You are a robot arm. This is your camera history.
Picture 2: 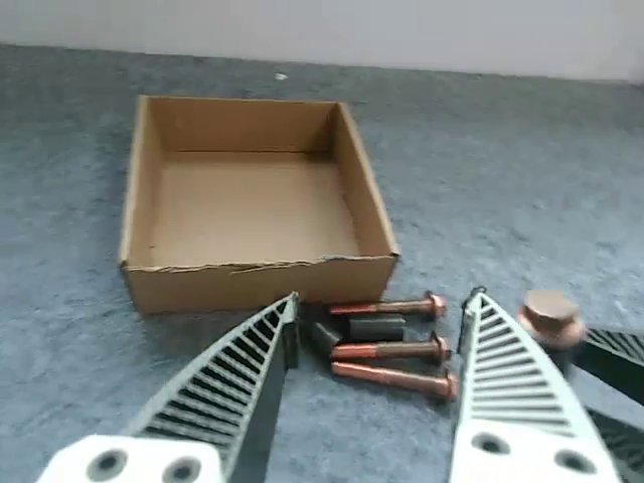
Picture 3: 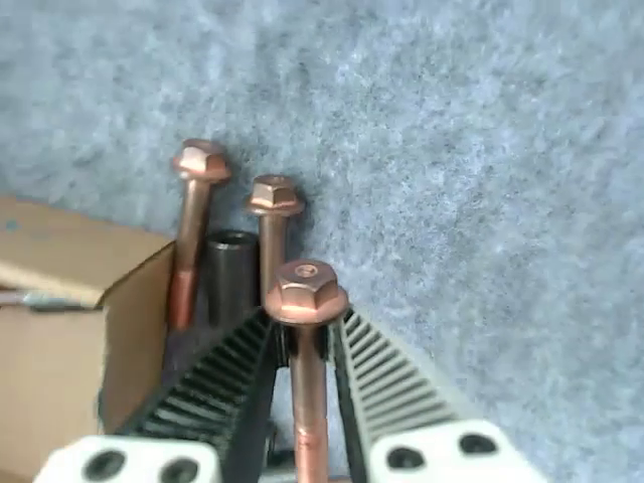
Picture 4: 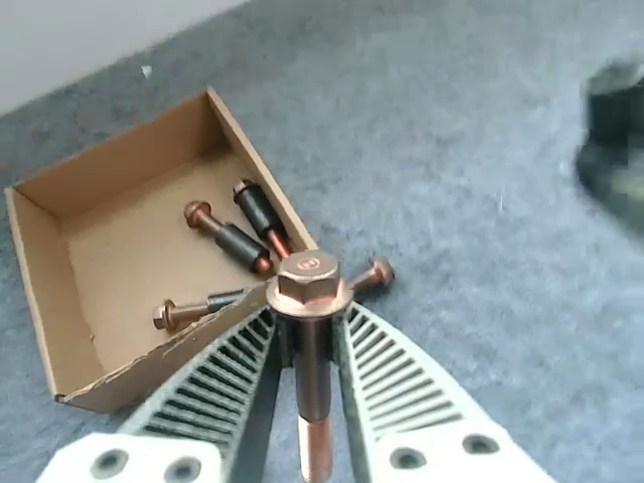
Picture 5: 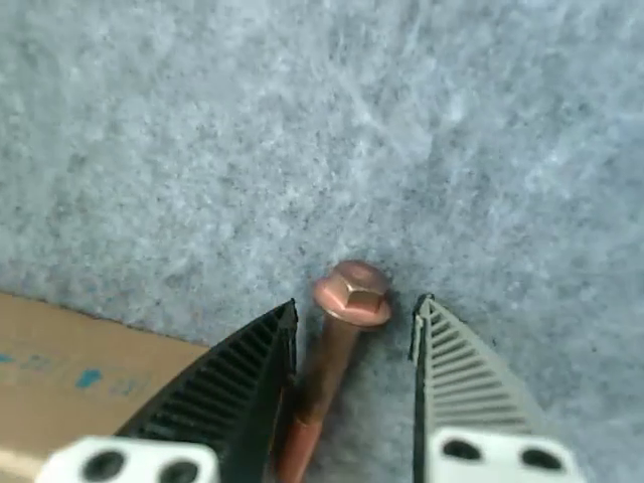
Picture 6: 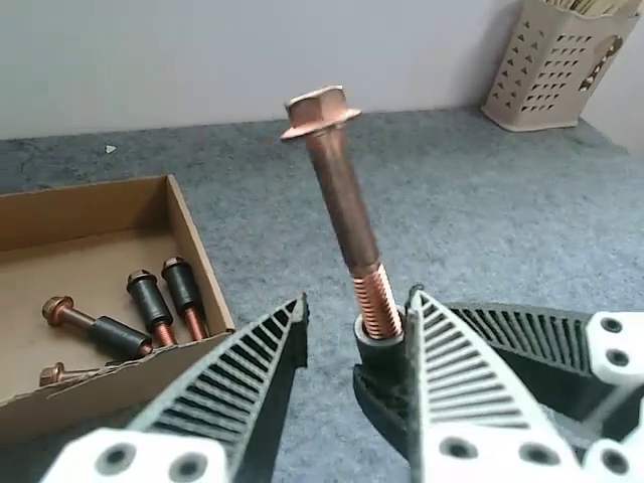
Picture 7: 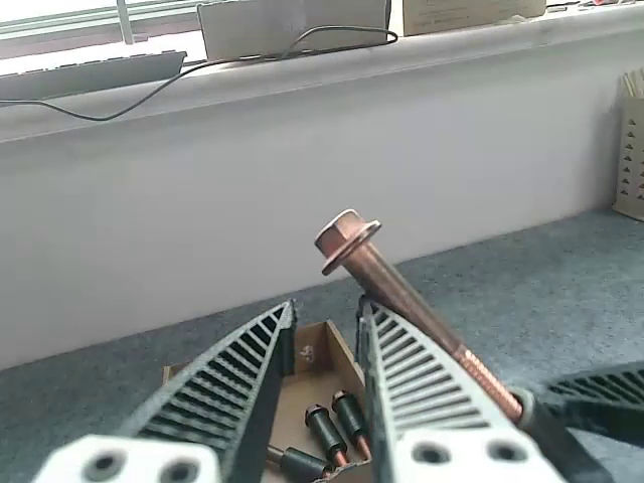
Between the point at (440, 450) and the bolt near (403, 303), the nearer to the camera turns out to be the point at (440, 450).
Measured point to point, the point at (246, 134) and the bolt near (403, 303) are 38.7 cm apart.
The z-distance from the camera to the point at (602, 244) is 55.3 cm.
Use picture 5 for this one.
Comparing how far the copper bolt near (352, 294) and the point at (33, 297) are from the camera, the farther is the point at (33, 297).
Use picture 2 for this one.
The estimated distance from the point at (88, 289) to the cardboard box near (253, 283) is 10.6 cm.
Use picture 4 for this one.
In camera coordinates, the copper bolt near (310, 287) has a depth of 11.4 cm.
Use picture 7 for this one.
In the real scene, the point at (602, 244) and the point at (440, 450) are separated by 57.6 cm, point to point.
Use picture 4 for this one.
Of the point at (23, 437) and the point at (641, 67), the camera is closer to the point at (641, 67).
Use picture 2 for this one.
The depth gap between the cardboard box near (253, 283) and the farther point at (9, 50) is 16.8 cm.
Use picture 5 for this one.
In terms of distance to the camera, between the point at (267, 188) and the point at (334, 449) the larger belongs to the point at (334, 449).
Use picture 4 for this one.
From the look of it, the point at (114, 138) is 30.4 cm from the camera.
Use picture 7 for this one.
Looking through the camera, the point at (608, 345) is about 40.1 cm away.
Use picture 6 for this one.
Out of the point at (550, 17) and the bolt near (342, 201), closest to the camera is the bolt near (342, 201).
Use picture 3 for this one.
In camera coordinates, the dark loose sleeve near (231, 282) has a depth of 15.7 cm.
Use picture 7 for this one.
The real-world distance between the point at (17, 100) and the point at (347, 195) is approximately 32.8 cm.
